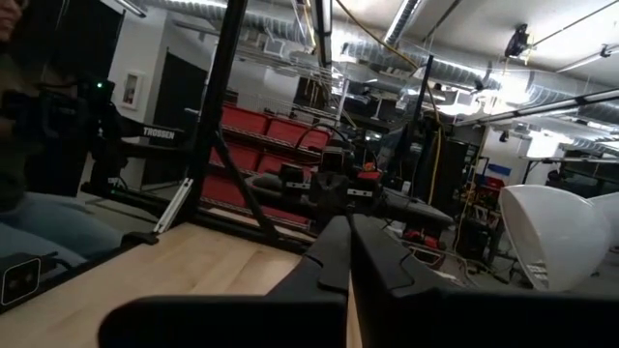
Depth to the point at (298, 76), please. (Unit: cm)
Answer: Close to 482.7 cm.
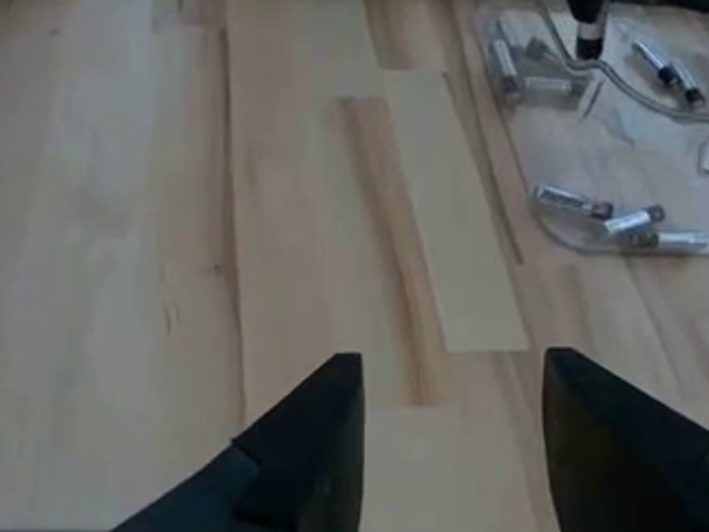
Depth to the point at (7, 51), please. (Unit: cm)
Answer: Close to 40.0 cm.
